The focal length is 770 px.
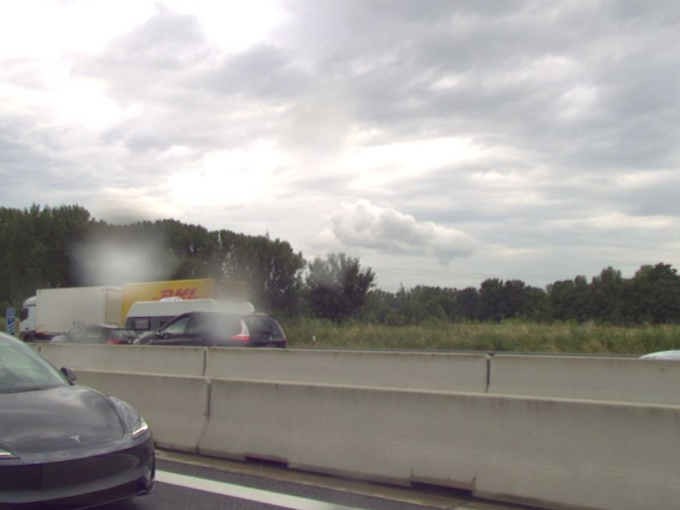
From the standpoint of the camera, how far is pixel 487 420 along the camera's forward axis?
20.7 feet

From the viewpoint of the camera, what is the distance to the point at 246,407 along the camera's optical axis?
315 inches

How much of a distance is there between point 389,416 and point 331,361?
6.11 meters

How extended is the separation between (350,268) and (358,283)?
4.96 ft

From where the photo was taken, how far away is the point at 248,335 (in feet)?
55.9

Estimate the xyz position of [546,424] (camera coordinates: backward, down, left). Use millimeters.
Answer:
(-6026, 1275, -1587)

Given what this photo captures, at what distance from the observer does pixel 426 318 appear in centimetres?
6994

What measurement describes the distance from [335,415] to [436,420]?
1.09 metres

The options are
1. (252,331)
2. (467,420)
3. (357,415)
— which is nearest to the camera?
(467,420)

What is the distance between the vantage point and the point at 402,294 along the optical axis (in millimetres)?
70288

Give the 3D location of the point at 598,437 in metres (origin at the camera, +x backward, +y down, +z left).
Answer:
(-5.78, 1.32, -1.90)

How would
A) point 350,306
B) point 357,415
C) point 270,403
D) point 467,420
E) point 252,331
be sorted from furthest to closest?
point 350,306 → point 252,331 → point 270,403 → point 357,415 → point 467,420

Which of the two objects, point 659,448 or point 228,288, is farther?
point 228,288

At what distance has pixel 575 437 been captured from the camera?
5.86 metres

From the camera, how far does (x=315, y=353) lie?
13.2m

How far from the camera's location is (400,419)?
22.3 feet

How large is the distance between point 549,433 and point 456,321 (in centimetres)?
6859

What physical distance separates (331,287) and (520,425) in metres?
64.2

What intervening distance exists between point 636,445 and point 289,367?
8.45m

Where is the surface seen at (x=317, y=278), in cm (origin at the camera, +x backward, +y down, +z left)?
(-7200, 217, 215)

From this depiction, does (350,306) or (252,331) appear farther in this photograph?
(350,306)

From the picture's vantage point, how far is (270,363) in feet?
45.1

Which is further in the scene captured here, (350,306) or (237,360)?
(350,306)
